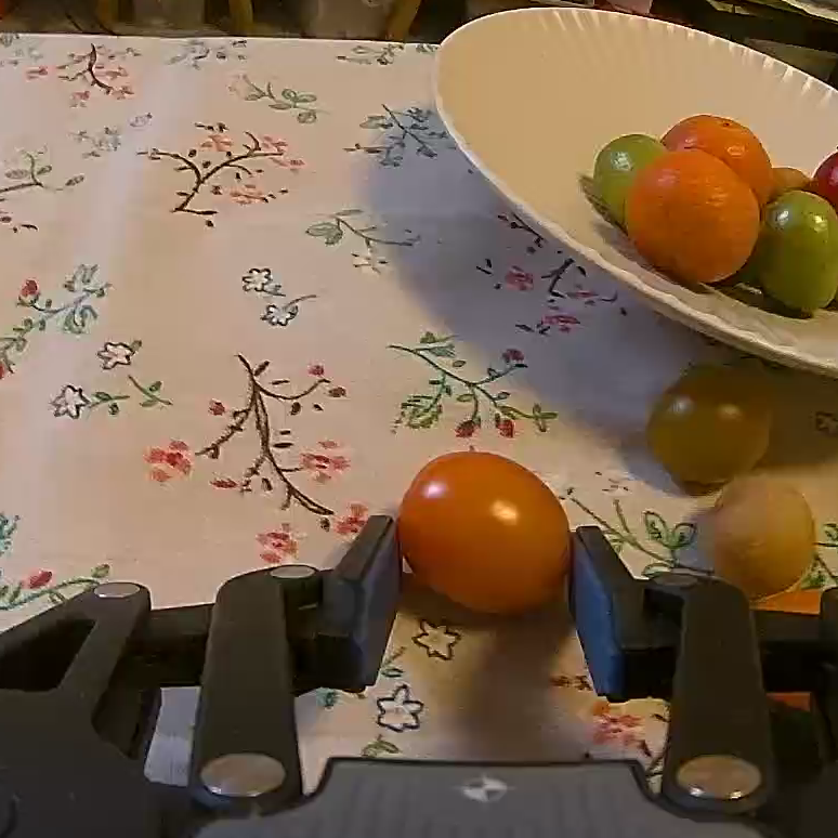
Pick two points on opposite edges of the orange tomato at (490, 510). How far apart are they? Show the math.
True span ≈ 2.9 cm
Edges: (466, 608), (504, 457)
Span in pixels = √((504 − 466)² + (608 − 457)²) = 156 px
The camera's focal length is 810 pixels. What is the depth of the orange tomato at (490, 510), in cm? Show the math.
Depth = focal length × true span / span in pixels = 810 × 2.9 / 156 = 15.1 cm
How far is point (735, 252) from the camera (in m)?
0.206
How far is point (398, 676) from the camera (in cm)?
14.7
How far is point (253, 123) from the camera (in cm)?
27.3
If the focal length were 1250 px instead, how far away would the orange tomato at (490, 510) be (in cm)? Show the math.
Depth = focal length × true span / span in pixels = 1250 × 2.9 / 156 = 23.2 cm
